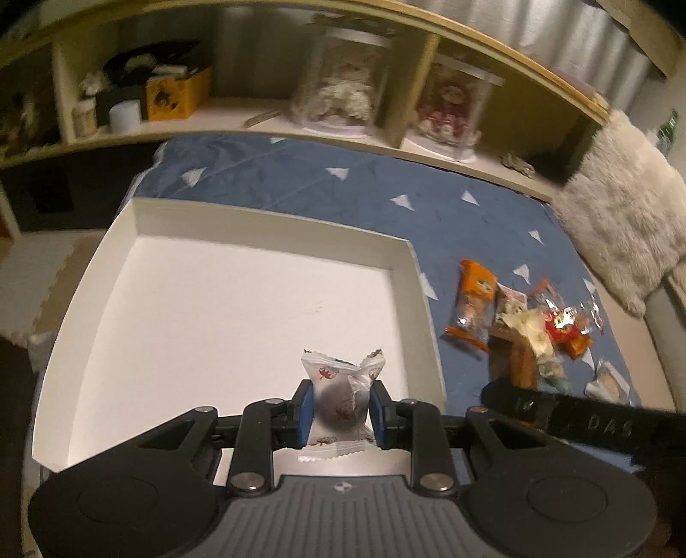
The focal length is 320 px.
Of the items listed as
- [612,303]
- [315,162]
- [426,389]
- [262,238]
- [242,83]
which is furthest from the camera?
[242,83]

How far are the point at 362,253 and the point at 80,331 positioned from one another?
300mm

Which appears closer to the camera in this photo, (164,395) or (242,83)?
(164,395)

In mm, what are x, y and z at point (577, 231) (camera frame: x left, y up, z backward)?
(-512, 180, -543)

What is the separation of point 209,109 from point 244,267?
48.4cm

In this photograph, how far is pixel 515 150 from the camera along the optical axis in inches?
30.20

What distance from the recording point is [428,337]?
28.8cm

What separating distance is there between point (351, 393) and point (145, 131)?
2.042 ft

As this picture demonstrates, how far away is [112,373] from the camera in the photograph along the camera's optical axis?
222 mm

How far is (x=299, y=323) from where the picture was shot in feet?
1.00

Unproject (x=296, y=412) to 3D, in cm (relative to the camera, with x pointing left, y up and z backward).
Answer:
(1.6, -3.4, -10.7)

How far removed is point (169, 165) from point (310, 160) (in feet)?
0.72

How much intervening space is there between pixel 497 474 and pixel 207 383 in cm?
24.0

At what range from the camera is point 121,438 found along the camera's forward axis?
197 mm

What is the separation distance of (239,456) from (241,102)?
0.76 m

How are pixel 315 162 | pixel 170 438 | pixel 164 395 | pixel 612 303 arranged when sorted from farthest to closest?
pixel 612 303, pixel 315 162, pixel 164 395, pixel 170 438

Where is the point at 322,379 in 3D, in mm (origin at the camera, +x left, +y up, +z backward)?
(9, -30, -146)

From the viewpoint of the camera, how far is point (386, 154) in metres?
0.55

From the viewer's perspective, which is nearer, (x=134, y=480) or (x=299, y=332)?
(x=134, y=480)

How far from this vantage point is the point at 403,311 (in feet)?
1.10

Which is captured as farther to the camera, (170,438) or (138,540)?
(170,438)

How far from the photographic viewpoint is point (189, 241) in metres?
0.32

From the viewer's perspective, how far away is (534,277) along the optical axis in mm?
455
